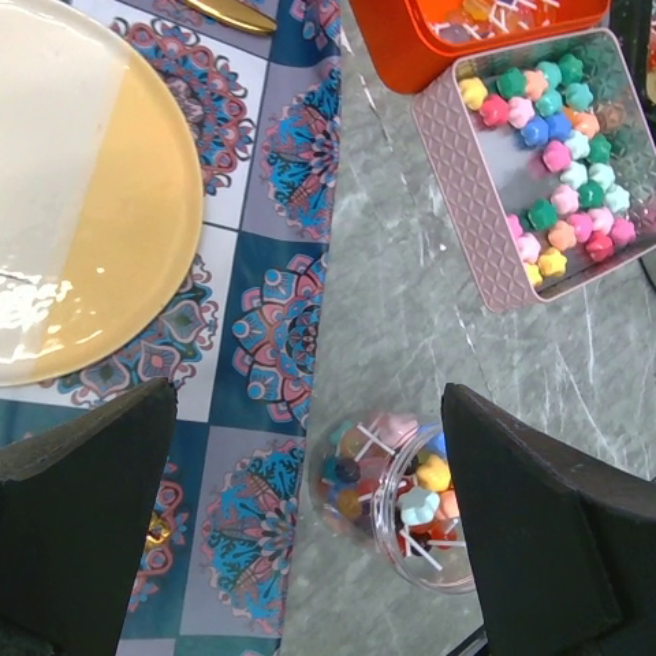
Tell me the sideways distance I'd have to cover to line up with the orange tray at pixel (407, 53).
A: 0.054 m left B: 0.054 m right
B
how far ahead of the gripper tips is the pink tin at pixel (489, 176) along its axis
A: 1.190 m B: 0.674 m C: 0.216 m D: 0.382 m
C
If the hand keeps moving straight where it points, how far until the fingertips are level with the orange tray?
A: 0.283 m B: 0.453 m C: 0.727 m D: 1.165 m
A
Need the left-right offset of the pink tin wrt the fingertips.
A: 0.107 m left B: 0.107 m right
B
